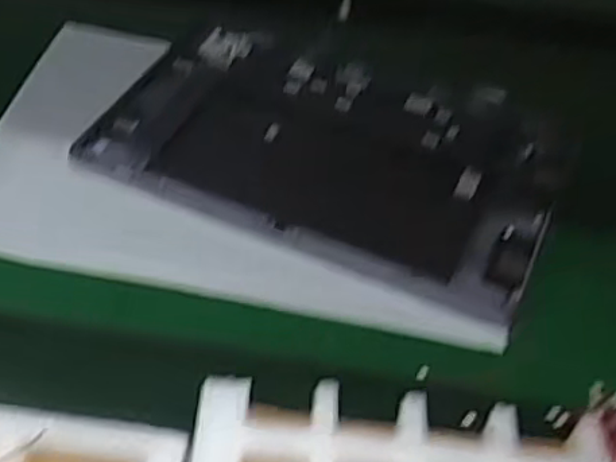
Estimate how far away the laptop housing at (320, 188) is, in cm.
47.3
